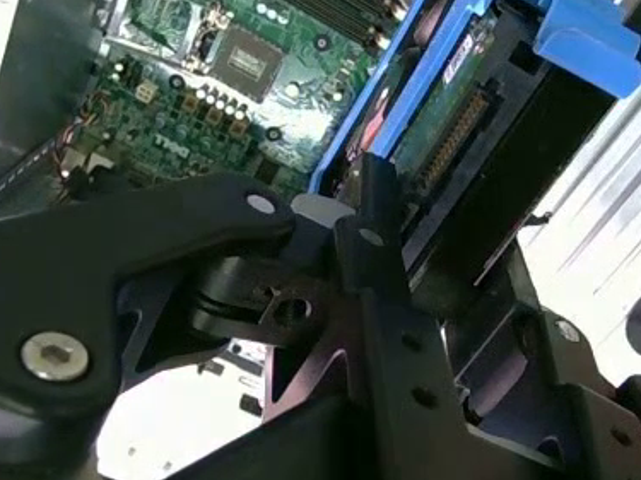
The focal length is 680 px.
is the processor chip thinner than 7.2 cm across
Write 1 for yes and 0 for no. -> 1
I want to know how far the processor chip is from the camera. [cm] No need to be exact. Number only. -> 46
